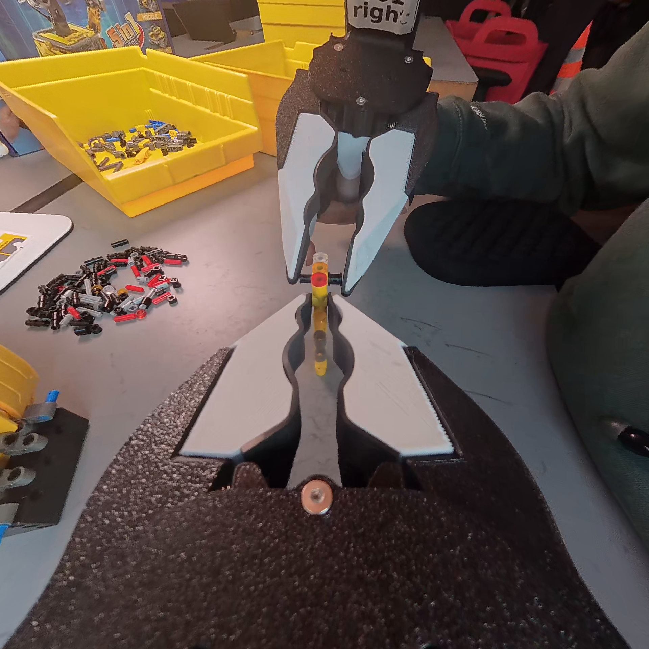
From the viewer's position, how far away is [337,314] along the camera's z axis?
0.402ft

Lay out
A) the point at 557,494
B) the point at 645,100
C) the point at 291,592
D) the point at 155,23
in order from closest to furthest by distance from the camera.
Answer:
the point at 291,592 → the point at 557,494 → the point at 645,100 → the point at 155,23

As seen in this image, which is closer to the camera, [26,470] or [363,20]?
[26,470]

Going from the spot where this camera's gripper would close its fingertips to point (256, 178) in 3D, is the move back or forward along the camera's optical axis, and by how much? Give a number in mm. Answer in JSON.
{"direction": "forward", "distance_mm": 233}

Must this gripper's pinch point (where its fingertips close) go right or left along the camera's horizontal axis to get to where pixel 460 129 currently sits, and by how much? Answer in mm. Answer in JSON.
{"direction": "right", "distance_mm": 124}

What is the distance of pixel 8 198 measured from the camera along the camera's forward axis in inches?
13.59

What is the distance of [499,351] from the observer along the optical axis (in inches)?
8.43

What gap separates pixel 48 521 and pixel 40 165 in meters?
0.508

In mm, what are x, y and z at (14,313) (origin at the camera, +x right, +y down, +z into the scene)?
(-265, -10, 232)

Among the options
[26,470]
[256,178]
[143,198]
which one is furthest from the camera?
[256,178]

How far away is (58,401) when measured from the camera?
7.33 inches

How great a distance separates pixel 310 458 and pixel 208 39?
43.55 inches

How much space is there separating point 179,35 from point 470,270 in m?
1.010

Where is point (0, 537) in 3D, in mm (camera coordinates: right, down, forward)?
(-141, 93, 119)

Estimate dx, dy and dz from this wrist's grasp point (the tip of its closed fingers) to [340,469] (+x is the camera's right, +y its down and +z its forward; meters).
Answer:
(0.009, 0.101, 0.010)

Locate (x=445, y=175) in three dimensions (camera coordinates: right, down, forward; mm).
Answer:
(122, -151, 276)

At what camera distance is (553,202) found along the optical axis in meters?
0.309

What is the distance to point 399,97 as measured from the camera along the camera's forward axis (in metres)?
0.159

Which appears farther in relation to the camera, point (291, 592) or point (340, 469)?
point (340, 469)

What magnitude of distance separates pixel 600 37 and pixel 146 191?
470.7cm

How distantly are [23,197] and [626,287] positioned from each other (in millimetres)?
616

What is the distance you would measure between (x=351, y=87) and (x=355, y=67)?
0.014m

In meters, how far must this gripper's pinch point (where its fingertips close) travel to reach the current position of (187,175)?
0.288

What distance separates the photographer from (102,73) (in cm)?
42.3

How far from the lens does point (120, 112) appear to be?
0.457 m

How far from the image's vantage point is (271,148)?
1.369 feet

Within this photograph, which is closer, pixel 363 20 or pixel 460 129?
pixel 363 20
